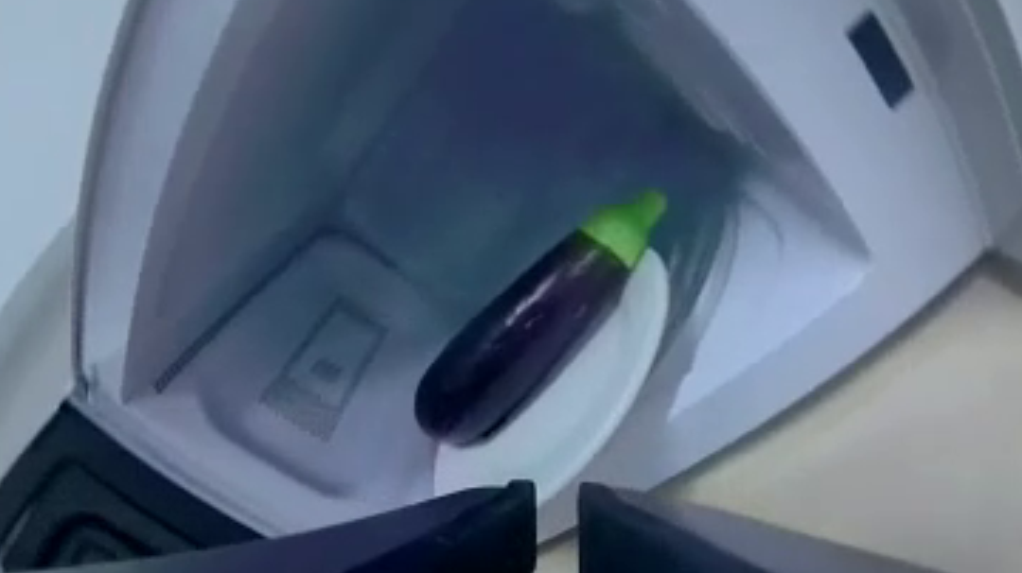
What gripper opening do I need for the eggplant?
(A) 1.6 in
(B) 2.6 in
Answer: (A)
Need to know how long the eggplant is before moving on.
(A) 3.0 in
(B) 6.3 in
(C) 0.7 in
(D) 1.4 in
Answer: (B)
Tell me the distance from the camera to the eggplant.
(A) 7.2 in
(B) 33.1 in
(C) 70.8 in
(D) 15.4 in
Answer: (A)
